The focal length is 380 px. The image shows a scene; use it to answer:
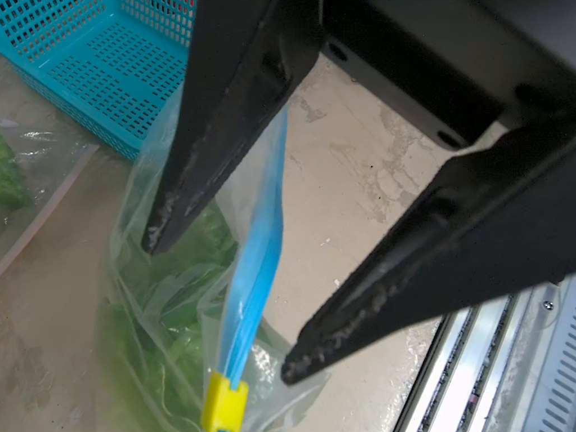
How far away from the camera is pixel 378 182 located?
511 millimetres

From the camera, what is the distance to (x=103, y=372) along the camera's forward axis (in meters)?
0.34

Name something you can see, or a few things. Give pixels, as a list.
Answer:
- clear zip-top bag (160, 319)
- yellow slider (223, 404)

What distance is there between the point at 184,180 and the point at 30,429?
0.35 m

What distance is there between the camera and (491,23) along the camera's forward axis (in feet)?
0.23

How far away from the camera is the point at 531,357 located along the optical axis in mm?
434

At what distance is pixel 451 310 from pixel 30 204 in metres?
0.47

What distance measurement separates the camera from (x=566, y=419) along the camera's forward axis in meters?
0.41

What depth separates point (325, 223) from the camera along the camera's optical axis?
0.47 metres

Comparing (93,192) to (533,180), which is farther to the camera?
(93,192)

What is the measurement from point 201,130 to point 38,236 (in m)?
0.40

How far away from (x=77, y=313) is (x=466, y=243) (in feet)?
1.27

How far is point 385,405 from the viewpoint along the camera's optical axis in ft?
1.25

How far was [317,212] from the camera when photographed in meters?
0.47

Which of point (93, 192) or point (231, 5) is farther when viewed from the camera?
point (93, 192)

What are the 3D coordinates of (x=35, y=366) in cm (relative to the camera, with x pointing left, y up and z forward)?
(24.9, -14.0, 32.6)

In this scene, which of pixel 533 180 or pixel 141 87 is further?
pixel 141 87

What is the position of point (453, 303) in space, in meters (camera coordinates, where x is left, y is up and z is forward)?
(-0.034, -0.018, 0.087)
